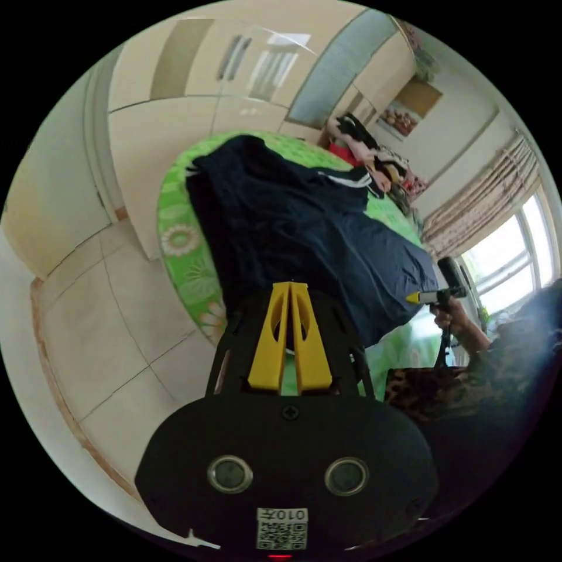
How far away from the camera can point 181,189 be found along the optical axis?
1.016 feet

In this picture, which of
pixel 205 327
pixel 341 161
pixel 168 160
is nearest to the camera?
pixel 205 327

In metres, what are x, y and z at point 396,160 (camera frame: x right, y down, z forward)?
(1.491, -1.662, 1.438)

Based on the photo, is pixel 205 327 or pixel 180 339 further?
pixel 180 339

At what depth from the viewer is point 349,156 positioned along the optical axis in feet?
4.134

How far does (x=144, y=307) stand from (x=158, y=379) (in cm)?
56.9

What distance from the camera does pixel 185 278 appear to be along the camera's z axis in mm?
242

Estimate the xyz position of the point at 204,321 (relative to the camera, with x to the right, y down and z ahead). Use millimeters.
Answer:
(-120, 53, 230)

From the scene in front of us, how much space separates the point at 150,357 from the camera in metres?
0.920

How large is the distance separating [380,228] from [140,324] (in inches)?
66.15

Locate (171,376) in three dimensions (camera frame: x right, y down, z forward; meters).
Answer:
(-0.817, 0.654, 0.932)

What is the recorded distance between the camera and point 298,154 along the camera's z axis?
2.127 feet

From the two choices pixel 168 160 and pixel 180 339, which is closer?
pixel 168 160

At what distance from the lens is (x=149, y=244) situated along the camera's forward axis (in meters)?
1.013

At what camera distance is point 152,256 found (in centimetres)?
114.0

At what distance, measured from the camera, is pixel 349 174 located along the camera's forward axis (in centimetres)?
73.7

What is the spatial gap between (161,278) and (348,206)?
141.8 cm

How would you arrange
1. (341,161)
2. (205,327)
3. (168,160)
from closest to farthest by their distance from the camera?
1. (205,327)
2. (168,160)
3. (341,161)

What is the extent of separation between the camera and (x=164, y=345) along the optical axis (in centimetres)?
99.0

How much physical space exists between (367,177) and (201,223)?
38.22 inches

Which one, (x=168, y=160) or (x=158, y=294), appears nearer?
(x=168, y=160)

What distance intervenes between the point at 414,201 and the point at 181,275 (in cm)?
303.3

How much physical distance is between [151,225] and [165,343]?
86.6 centimetres
